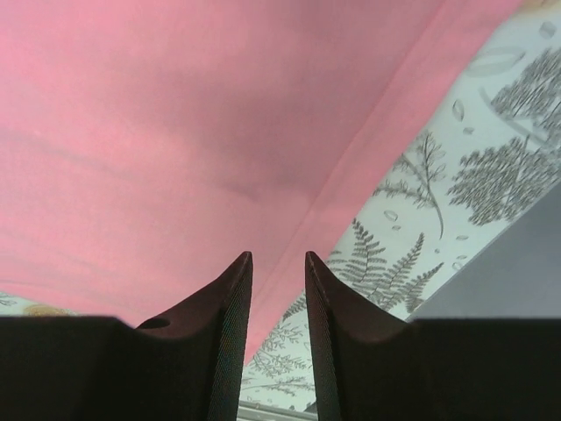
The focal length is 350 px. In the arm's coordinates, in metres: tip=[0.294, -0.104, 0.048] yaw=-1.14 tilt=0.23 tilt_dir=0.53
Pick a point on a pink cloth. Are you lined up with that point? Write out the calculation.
Pink cloth: pixel (180, 135)
Where the gripper would land: (280, 209)
Error right in the image ≈ -0.044 m
Error up in the image ≈ 0.040 m
Image right, in the arm's axes = (cos(yaw), sin(yaw)) = (cos(-1.14), sin(-1.14)) = (0.418, -0.909)
Image up, in the arm's axes = (-sin(yaw), cos(yaw)) = (0.909, 0.418)
Move = error right × image right + error up × image up = -0.044 × (0.418, -0.909) + 0.040 × (0.909, 0.418) = (0.018, 0.057) m
Goal = tip + move = (0.294, -0.104) + (0.018, 0.057) = (0.312, -0.047) m
Length of the move = √(0.018² + 0.057²) = 0.060 m
Lined up (within 0.02 m)? 0.060 ≥ 0.02, so no
